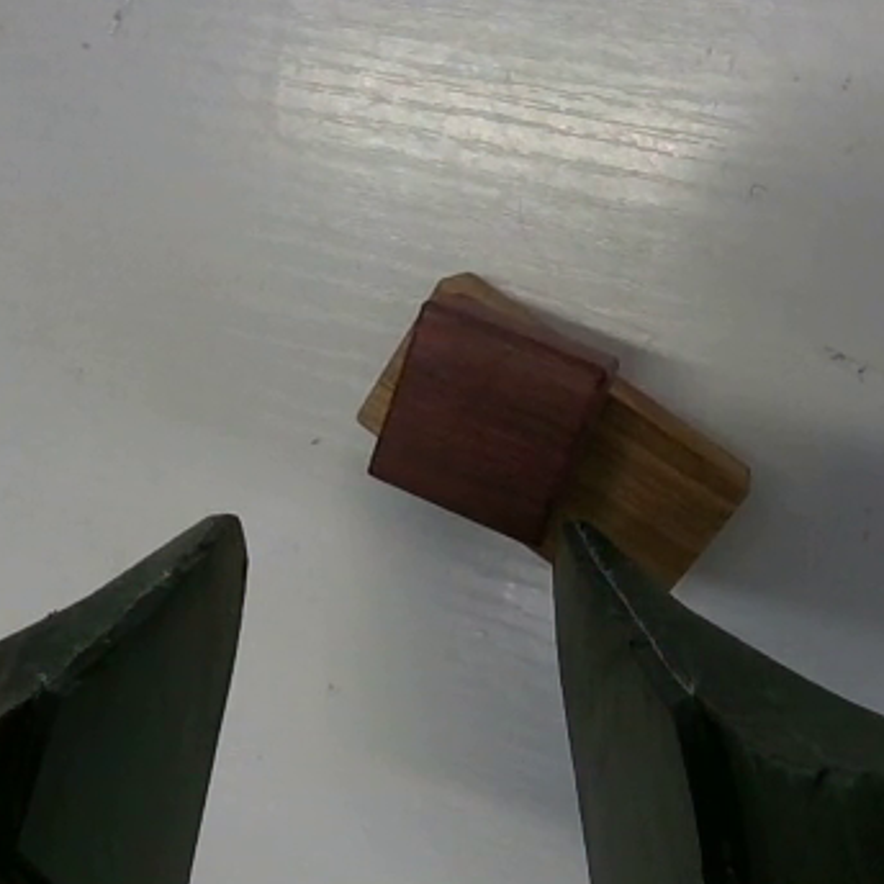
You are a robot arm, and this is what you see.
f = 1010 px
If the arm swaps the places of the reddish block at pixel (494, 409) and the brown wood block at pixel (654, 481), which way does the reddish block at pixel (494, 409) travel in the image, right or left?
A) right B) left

A) right

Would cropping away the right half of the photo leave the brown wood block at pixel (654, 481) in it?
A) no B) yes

A) no

